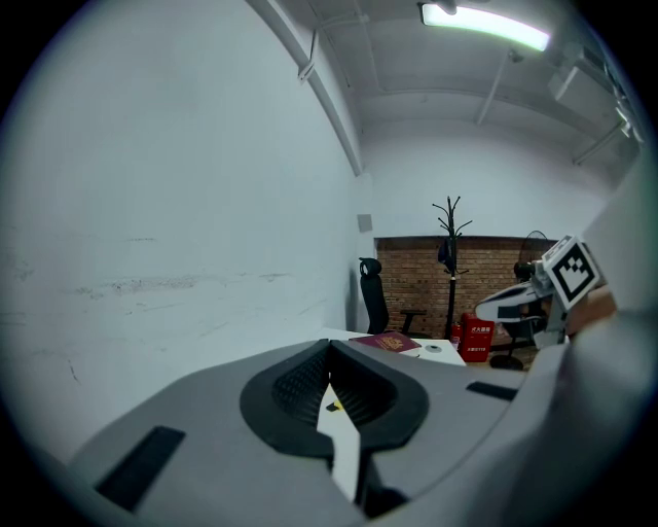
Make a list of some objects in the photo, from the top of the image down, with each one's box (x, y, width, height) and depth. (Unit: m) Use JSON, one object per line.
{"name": "black coat rack", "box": [433, 197, 39, 143], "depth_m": 1.238}
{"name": "black office chair", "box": [359, 258, 73, 81], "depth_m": 1.246}
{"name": "red fire extinguisher", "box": [450, 322, 13, 29], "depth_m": 1.425}
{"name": "dark red book", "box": [350, 332, 71, 20], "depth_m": 0.523}

